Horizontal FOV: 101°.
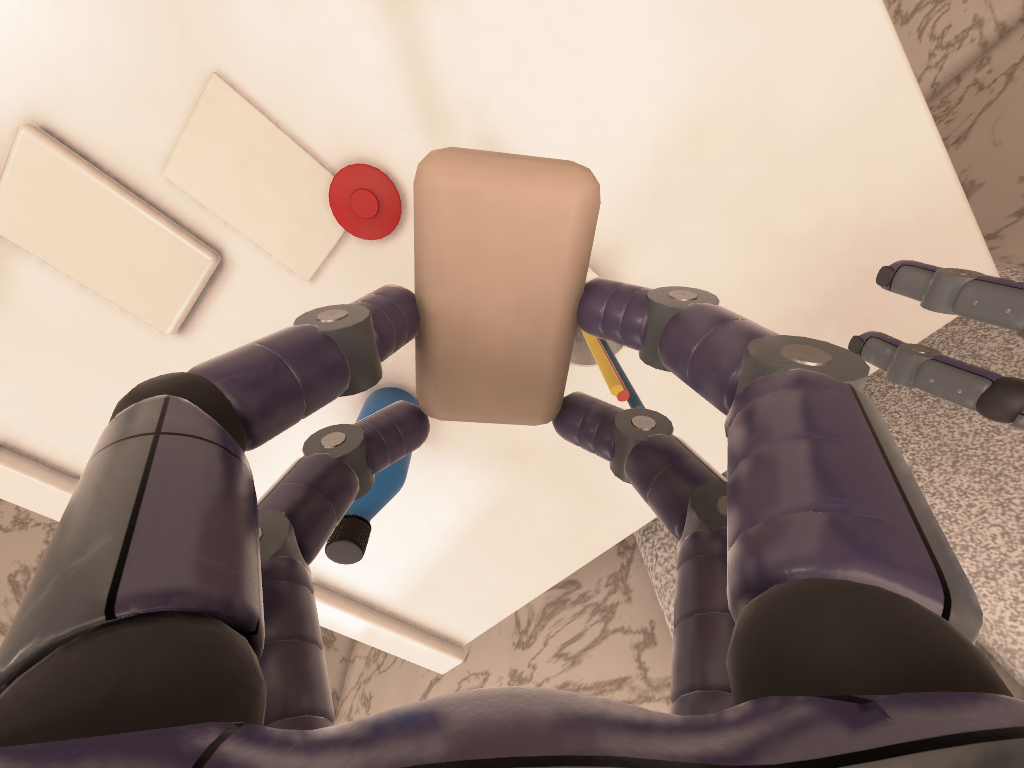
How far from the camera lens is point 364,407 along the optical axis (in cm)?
45.7

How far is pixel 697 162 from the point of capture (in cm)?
38.3

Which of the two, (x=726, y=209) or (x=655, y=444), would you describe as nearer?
(x=655, y=444)

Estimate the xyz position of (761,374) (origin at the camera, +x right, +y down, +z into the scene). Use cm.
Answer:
(4.9, -0.2, 8.3)

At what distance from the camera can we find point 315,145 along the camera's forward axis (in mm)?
361

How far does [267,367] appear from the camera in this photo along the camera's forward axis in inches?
3.61

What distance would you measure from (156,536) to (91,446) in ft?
2.14

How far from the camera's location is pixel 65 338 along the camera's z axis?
1.431 feet

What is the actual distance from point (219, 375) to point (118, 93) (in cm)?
42.4

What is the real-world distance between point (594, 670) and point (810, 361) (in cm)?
101.1

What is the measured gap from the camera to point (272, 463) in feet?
1.75

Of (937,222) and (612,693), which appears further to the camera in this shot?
(612,693)

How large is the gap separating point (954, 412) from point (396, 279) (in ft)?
2.55

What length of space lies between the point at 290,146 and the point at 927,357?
0.47 m

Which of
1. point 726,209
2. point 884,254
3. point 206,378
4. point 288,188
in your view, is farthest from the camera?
point 884,254

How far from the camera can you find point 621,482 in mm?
579

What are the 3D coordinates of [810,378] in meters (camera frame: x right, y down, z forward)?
(0.053, -0.001, 0.075)

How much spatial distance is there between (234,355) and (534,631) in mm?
1166

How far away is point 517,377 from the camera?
0.14 m

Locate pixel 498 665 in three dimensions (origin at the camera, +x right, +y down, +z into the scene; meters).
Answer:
(-0.035, 0.724, 1.088)

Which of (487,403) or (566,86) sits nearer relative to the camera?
(487,403)

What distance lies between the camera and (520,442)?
0.54 meters

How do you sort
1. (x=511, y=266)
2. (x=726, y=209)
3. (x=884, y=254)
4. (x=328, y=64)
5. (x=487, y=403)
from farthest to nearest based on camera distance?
(x=884, y=254)
(x=726, y=209)
(x=328, y=64)
(x=487, y=403)
(x=511, y=266)
